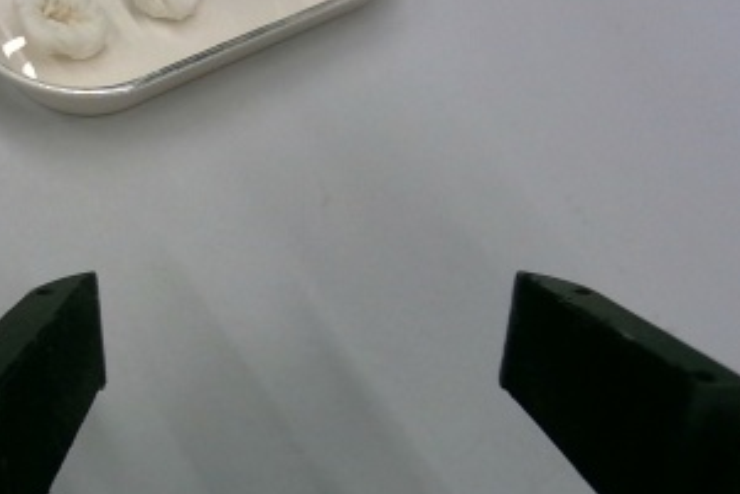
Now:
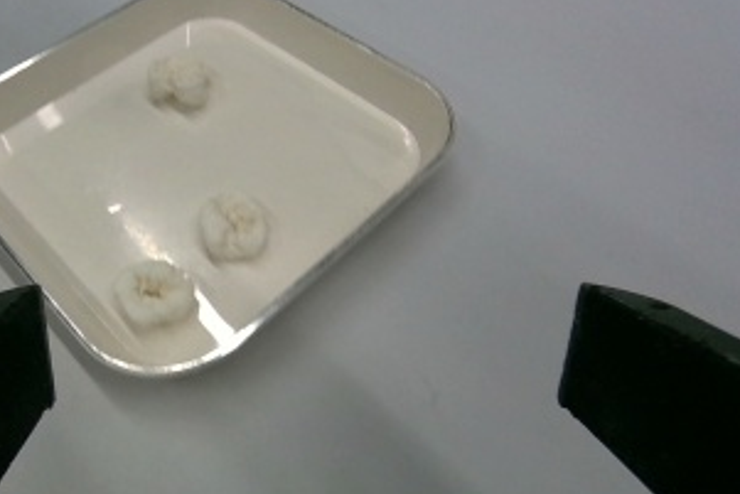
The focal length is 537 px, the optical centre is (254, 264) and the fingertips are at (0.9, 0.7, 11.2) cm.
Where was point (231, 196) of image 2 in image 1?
out of view
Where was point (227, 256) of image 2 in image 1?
[150, 12]
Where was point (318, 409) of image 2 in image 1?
[211, 182]
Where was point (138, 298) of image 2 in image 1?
[42, 18]
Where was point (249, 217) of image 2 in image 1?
out of view
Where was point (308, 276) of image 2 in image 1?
[234, 42]
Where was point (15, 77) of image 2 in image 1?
out of view
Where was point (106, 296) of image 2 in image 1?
[3, 11]
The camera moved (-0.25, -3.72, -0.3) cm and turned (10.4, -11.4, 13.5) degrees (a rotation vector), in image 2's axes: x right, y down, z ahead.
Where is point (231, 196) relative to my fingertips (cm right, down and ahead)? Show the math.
Match in image 1: out of view, so can't triangulate
Depth by eye ≈ 18.1 cm
Right of the camera = (x − centre x) × depth ÷ focal length = (231 − 254) × 18.1 ÷ 537 = -0.8 cm
Down from the camera = (y − centre y) × depth ÷ focal length = (196 − 264) × 18.1 ÷ 537 = -2.3 cm
Offset = (right, down, depth) − fingertips = (-0.8, -2.3, 18.1) − (0.9, 0.7, 11.2) = (-1.7, -3.0, 6.9) cm
Between the fingers? no
